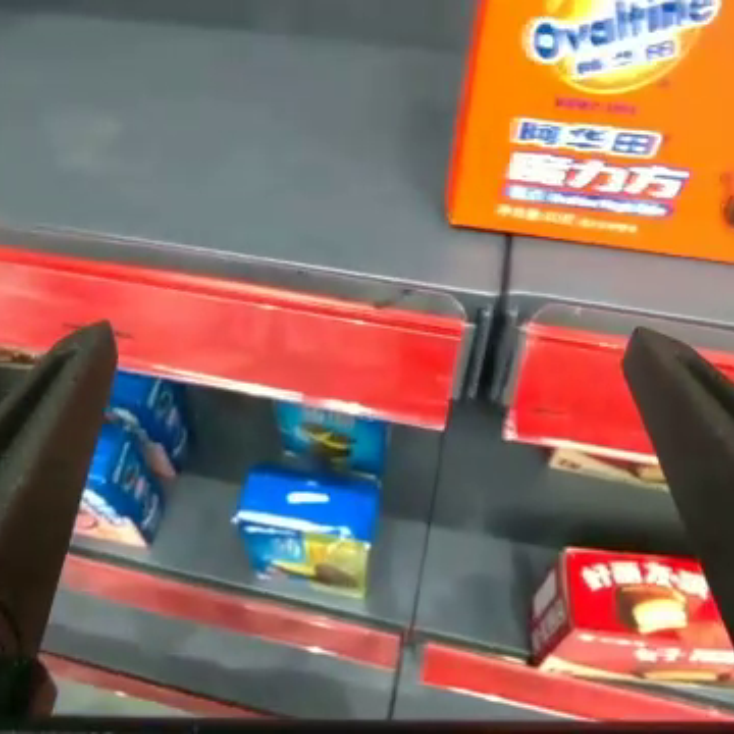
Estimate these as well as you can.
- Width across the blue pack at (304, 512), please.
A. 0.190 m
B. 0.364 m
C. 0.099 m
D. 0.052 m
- C
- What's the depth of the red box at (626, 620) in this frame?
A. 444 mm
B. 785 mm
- A
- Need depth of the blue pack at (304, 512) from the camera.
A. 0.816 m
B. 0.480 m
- B
